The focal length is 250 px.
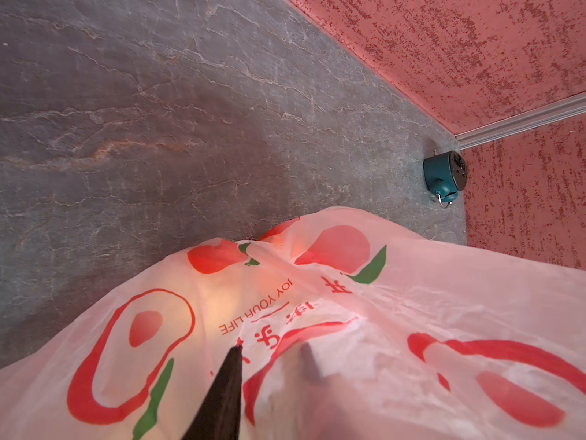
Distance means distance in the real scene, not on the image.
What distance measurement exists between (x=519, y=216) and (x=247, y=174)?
743 mm

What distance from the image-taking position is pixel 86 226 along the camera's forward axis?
0.18 meters

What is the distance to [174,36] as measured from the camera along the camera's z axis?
0.25 m

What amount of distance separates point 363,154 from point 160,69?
1.077ft

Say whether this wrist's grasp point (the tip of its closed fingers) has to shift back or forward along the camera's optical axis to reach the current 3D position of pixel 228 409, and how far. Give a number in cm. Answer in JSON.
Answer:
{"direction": "back", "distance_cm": 2.7}

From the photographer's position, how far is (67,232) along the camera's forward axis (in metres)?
0.18

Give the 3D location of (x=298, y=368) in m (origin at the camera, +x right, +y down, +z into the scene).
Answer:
(0.001, 0.050, 0.090)

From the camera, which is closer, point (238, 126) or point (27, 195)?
point (27, 195)

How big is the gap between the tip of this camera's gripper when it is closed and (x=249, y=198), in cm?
21.0

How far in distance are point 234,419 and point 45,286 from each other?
7.47 inches

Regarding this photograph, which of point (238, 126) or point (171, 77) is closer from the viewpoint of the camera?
point (171, 77)

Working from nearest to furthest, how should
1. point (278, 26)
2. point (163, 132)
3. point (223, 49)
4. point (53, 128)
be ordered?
1. point (53, 128)
2. point (163, 132)
3. point (223, 49)
4. point (278, 26)

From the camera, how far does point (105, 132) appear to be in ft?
0.65

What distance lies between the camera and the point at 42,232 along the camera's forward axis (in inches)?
6.59

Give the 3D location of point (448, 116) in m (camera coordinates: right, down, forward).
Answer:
(0.404, -0.254, 0.689)

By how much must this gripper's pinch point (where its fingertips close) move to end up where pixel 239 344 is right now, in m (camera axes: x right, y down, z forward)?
(-0.013, -0.002, 0.007)

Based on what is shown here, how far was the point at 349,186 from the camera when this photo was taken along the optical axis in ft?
1.33

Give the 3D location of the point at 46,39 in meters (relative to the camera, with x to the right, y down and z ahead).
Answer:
(-0.198, -0.135, 0.180)

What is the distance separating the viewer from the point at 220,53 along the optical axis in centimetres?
28.1

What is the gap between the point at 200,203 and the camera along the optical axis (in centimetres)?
24.7

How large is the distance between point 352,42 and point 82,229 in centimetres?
49.4

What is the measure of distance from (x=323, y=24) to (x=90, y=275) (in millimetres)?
459

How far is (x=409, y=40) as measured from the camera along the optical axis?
46.2cm

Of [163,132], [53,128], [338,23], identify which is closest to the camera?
[53,128]

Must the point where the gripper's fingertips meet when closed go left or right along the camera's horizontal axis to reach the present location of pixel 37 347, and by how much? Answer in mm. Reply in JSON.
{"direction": "left", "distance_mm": 172}

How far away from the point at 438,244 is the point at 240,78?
27.5 cm
